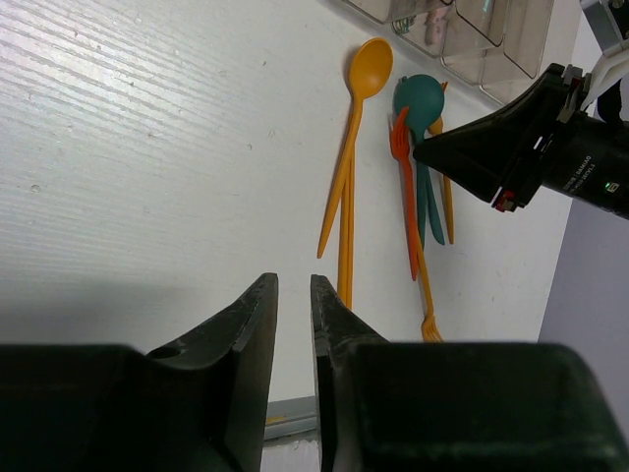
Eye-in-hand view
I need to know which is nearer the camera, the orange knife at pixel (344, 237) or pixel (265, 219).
Pixel (265, 219).

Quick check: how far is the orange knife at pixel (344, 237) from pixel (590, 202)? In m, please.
0.186 m.

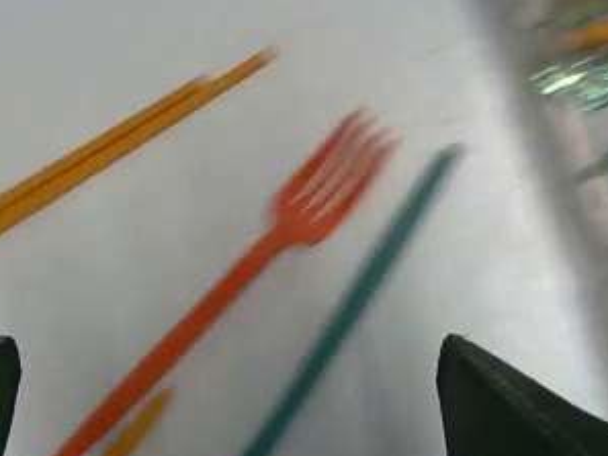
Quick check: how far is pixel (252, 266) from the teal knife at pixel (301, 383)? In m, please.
0.043 m.

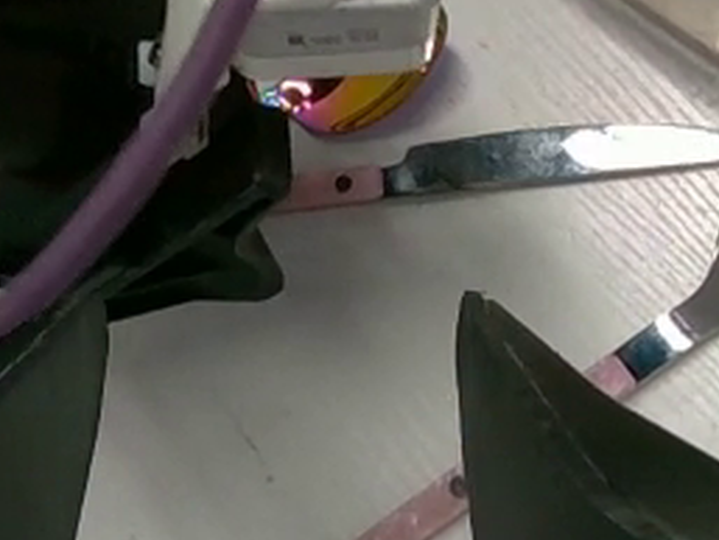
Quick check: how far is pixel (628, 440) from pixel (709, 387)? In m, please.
0.227 m.

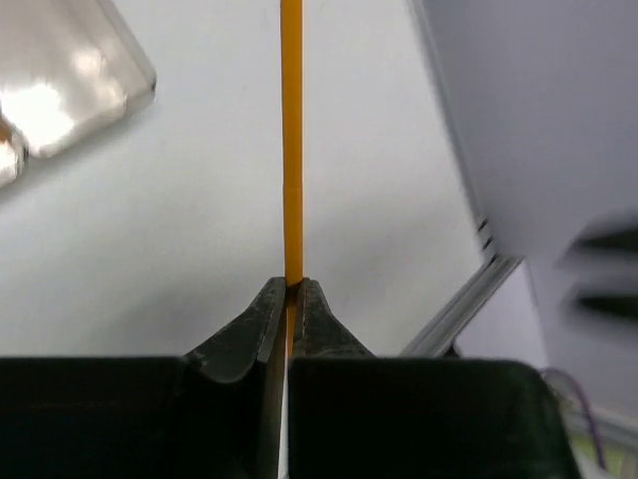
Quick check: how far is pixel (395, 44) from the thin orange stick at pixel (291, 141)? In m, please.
0.385 m.

